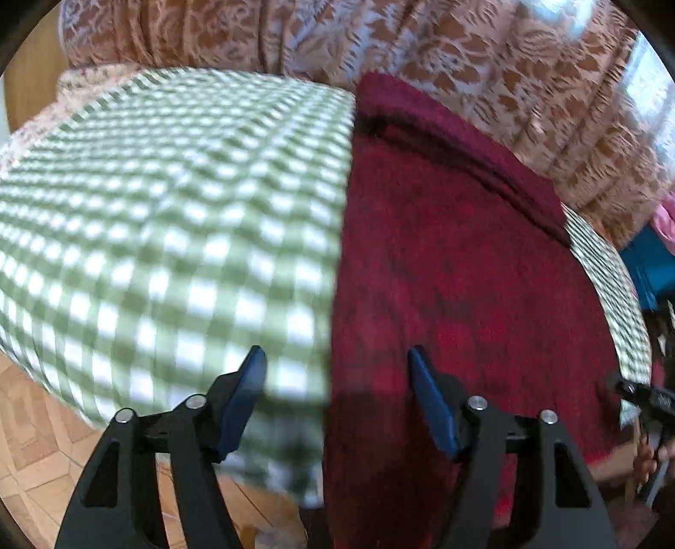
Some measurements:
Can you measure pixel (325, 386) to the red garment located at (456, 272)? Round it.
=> Taking depth into account, pixel (325, 386) and the red garment located at (456, 272) are 11 centimeters apart.
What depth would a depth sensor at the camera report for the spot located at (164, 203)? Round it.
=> The distance between the lens and the spot located at (164, 203) is 15 centimeters.
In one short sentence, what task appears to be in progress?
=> A garment appears to be being handled, possibly folded, on a covered surface.
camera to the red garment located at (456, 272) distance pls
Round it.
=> The red garment located at (456, 272) lies at roughly 17 centimeters from the camera.
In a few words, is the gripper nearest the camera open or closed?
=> It is open.
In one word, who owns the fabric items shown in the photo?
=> Unknown
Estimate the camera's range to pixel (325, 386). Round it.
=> From where the picture was taken, pixel (325, 386) is about 13 centimeters away.
